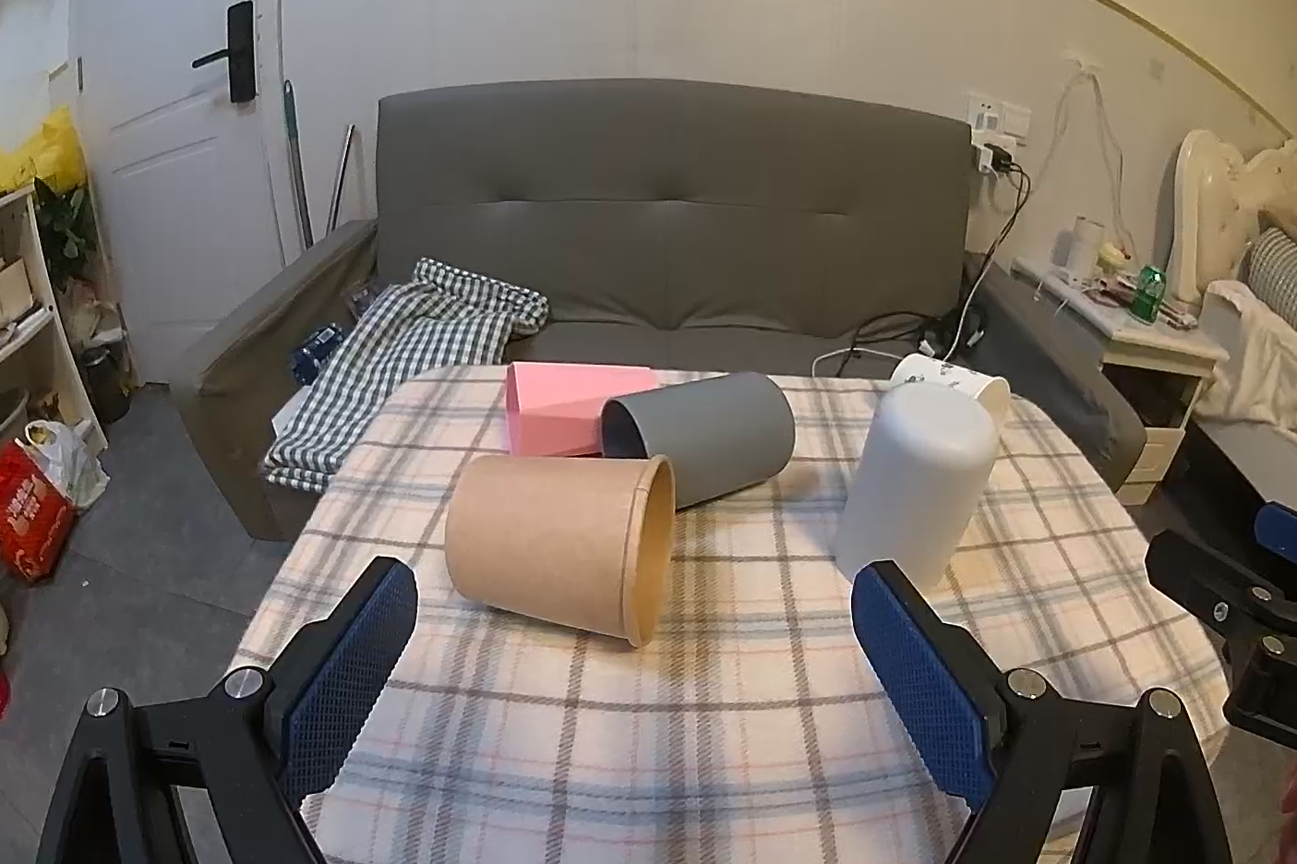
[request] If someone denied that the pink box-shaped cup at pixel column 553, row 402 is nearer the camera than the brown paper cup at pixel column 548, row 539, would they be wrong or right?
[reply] right
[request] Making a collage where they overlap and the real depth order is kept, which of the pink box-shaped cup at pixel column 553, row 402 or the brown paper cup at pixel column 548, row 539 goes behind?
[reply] the pink box-shaped cup
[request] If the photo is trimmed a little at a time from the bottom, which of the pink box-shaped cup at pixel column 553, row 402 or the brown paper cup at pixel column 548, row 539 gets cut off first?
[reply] the brown paper cup
